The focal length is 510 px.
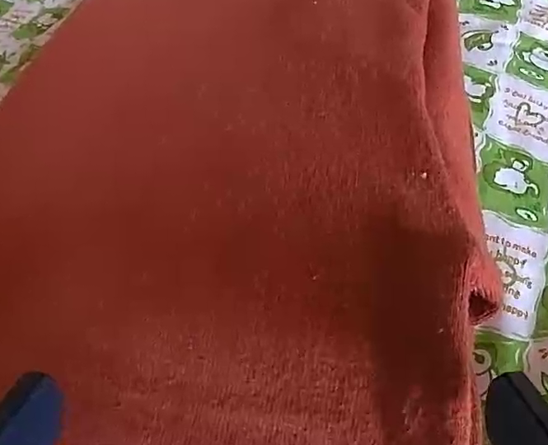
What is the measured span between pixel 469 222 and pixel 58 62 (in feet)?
0.664

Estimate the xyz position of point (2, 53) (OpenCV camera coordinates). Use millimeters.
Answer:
(-207, -129, 331)

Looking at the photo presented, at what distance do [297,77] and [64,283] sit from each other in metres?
0.118

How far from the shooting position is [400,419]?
0.428 ft

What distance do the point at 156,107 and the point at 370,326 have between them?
12.2 centimetres

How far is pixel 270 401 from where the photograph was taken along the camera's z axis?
14.1cm

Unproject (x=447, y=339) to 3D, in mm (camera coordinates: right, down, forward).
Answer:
(48, 32, 132)

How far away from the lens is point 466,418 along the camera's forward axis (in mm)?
125

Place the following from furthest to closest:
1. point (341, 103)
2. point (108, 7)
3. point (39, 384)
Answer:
point (108, 7) → point (341, 103) → point (39, 384)

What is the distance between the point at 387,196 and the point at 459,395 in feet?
0.217

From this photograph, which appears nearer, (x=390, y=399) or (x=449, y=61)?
(x=390, y=399)

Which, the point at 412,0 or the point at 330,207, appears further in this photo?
the point at 412,0

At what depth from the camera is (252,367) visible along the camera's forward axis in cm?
14.5

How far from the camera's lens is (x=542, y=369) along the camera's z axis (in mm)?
162

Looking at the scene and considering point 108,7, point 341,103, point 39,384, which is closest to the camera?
point 39,384

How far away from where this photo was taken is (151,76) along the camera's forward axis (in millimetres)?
211

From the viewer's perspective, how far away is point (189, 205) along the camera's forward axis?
17.1cm

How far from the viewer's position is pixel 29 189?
183 mm

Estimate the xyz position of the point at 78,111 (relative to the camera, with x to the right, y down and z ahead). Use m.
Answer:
(-0.084, -0.048, 0.204)

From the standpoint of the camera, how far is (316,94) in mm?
190

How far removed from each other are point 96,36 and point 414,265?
19.5 cm

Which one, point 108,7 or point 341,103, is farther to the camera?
point 108,7

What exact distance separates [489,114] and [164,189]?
0.544 feet
